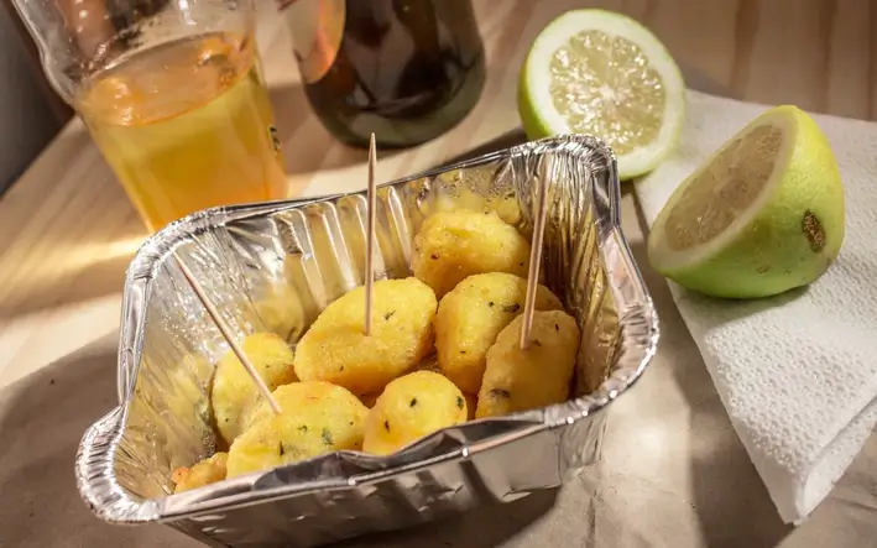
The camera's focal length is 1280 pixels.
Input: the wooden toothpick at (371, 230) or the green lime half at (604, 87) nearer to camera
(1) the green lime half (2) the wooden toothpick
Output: 2
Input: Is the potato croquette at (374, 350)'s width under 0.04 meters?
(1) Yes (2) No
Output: 1
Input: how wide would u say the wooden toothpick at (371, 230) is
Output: 0.002 meters
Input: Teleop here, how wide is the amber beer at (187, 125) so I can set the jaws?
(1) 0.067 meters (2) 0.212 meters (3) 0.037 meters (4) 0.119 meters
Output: 1
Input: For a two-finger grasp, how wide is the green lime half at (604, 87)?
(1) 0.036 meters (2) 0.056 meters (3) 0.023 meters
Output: 2
